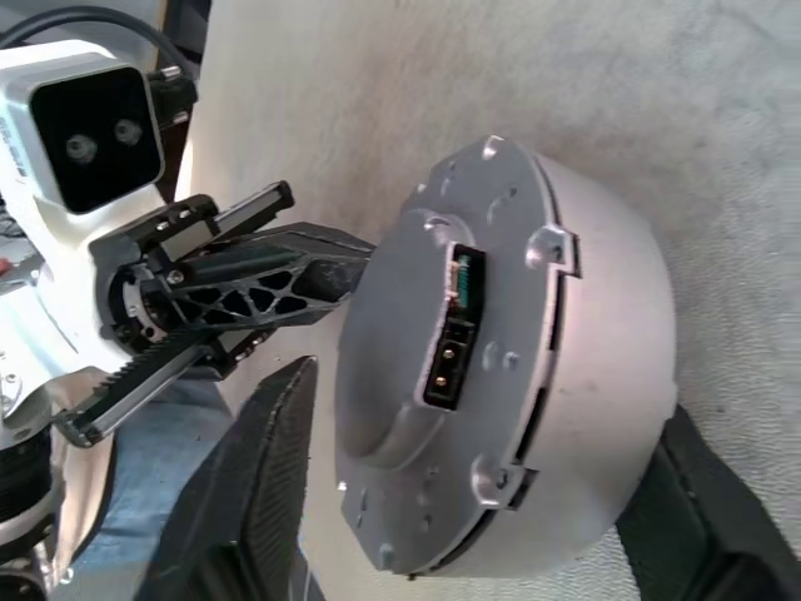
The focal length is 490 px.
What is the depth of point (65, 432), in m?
0.138
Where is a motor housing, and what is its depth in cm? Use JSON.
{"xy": [501, 376], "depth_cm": 7.1}
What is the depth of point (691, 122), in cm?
11.5
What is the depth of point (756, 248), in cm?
10.1
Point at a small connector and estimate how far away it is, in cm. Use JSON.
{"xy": [453, 328], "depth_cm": 8.0}
